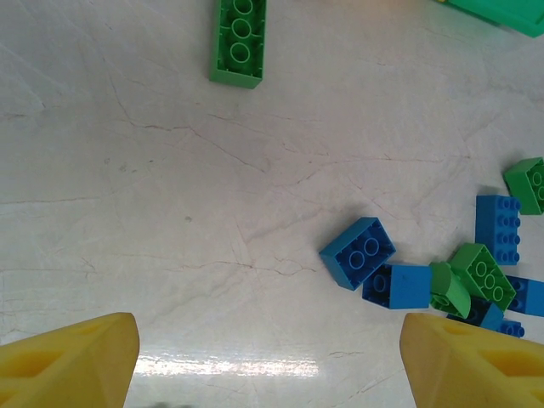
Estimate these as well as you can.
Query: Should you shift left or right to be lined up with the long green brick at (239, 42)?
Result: Left.
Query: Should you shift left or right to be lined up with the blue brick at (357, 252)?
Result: Right.
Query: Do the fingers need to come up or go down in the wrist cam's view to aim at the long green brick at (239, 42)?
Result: Up.
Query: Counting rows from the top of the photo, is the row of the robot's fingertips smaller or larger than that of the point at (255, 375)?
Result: Smaller.
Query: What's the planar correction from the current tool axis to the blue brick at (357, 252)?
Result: Right: 6.5cm, down: 6.5cm.
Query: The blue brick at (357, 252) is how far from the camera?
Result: 24.3cm.
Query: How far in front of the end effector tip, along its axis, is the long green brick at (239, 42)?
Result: 16.7cm.
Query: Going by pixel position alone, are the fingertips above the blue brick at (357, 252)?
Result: No.
